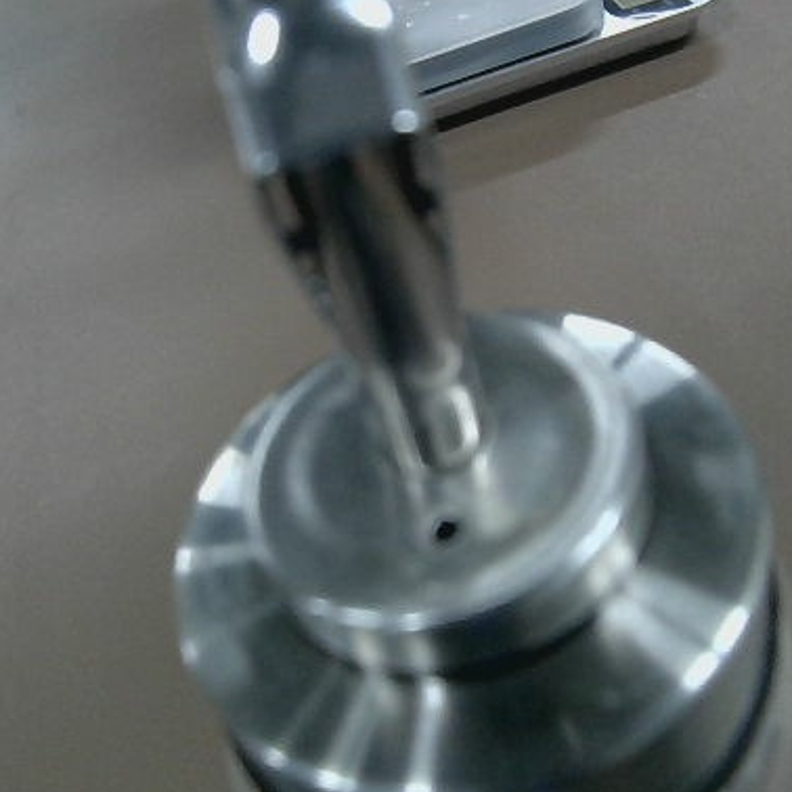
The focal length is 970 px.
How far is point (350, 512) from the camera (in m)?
0.132
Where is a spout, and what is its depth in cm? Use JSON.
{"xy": [330, 126], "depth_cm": 9.8}
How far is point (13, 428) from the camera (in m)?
0.366
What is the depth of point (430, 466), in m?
0.129
